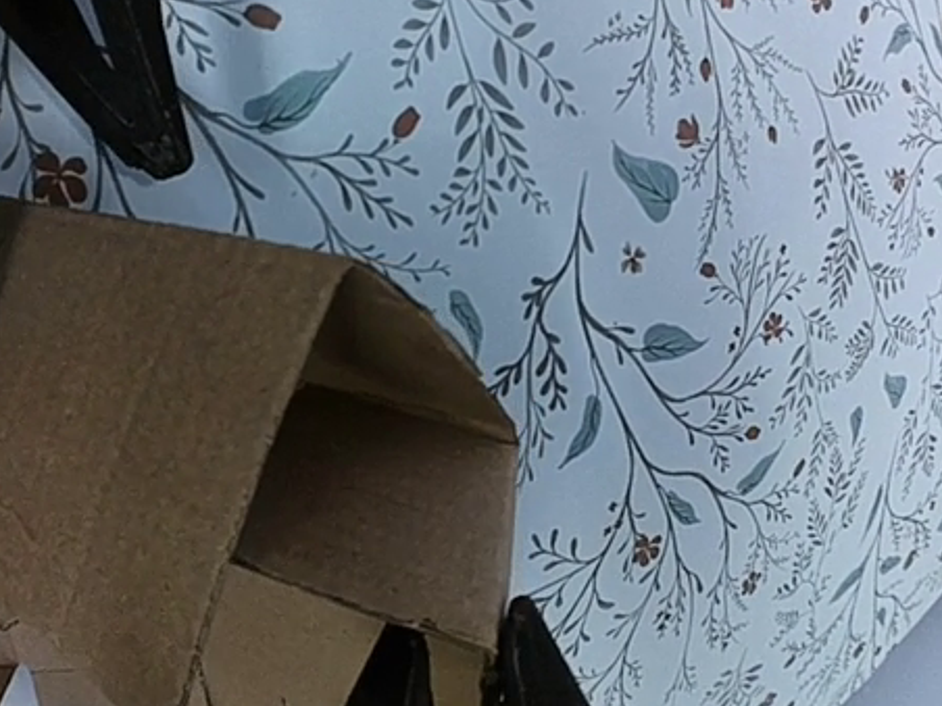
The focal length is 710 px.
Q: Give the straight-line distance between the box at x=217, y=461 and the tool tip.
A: around 4.5 centimeters
